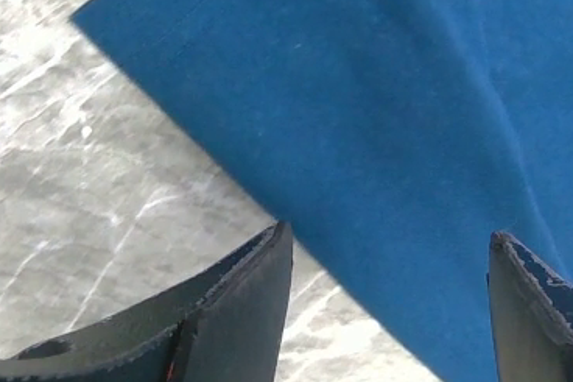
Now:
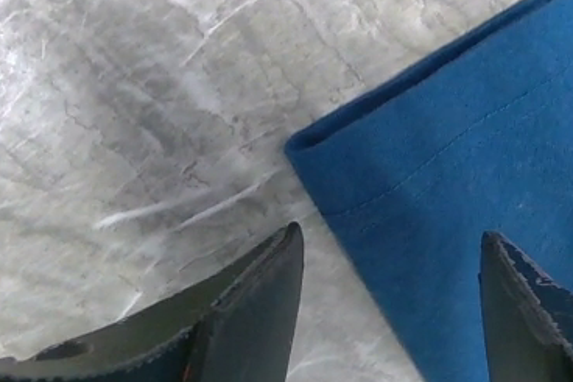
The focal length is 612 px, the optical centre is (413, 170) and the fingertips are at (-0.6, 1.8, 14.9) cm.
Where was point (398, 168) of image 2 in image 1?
[167, 17]
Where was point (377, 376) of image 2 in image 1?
[220, 211]
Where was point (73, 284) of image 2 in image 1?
out of view
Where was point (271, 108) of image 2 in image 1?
out of view
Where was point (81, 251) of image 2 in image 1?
out of view
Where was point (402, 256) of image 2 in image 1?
[195, 89]
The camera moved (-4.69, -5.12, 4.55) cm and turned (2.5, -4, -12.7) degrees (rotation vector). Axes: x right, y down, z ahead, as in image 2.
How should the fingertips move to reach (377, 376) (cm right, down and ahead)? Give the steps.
In image 1: (220, 211)
Lens distortion: small
With the camera's turn undone = (220, 211) rotated by (-2.5, 4, 12.7) degrees = (258, 199)
Parallax in y = 199 - 376 = -177 px
Pixels from centre = 199 - 170 = 29 px
Depth = (focal length * move down - pixels from centre * move ahead) / parallax = (612 * (-5.12) - 29 * 4.55) / (-177) = (-3133.44 - 131.95) / (-177) = -3265.39 / (-177) = 18.4 cm
Right of the camera = (x - centre x) * depth / focal length = (377 - 413) * 18.4 / 612 = -1.1 cm
Down from the camera = (y - centre y) * depth / focal length = (376 - 170) * 18.4 / 612 = 6.2 cm
Offset = (right, down, depth) - fingertips = (-1.1, 6.2, 18.4) - (-0.6, 1.8, 14.9) = (-0.5, 4.4, 3.5) cm
Would closing now pinch that exact spot? no
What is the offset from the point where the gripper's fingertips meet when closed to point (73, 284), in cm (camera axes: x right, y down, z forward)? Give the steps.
In image 1: out of view, so can't triangulate
Depth ~ 13.3 cm
Right of the camera = (x - centre x) * depth / focal length = (73 - 413) * 13.3 / 612 = -7.4 cm
Down from the camera = (y - centre y) * depth / focal length = (284 - 170) * 13.3 / 612 = 2.5 cm
Offset = (right, down, depth) - fingertips = (-7.4, 2.5, 13.3) - (-0.6, 1.8, 14.9) = (-6.8, 0.7, -1.6) cm
Would closing now pinch that exact spot? no
